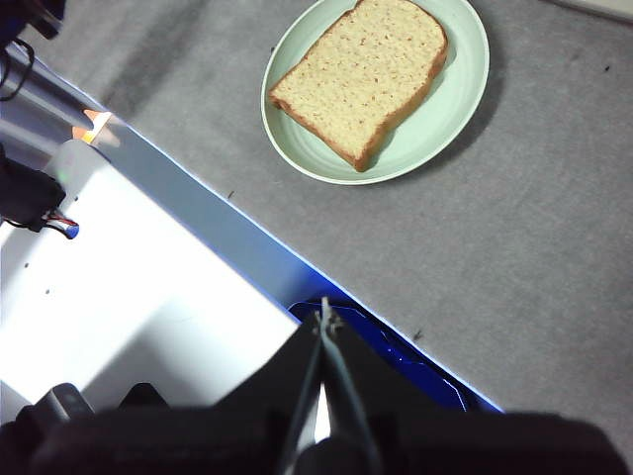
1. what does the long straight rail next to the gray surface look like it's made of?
Metal, by the look of it
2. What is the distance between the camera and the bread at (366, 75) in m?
0.383
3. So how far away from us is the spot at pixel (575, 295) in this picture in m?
0.308
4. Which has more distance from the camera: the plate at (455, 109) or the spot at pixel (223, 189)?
spot at pixel (223, 189)
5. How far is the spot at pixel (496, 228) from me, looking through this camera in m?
0.336
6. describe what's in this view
A slice of bread sits on a pale green plate on a gray surface, with a metallic rail and a white area to the left and dark gripper parts at the bottom.
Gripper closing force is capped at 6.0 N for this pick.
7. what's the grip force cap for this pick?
6.0 N
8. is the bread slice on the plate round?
No, it's roughly square
